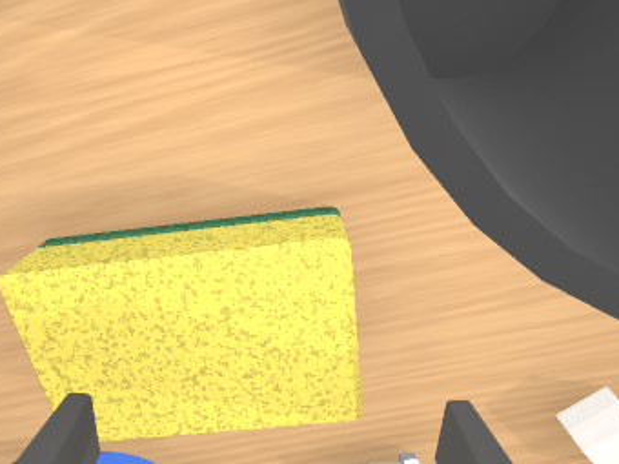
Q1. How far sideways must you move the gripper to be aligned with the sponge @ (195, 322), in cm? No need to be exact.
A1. 2 cm left

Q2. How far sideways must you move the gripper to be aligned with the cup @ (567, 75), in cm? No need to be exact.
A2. 6 cm right

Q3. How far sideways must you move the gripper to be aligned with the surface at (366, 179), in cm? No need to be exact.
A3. 3 cm right

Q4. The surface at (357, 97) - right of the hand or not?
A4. Yes

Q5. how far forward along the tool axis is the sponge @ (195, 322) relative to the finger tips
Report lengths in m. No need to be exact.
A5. About 0.01 m

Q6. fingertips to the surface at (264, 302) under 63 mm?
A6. Yes

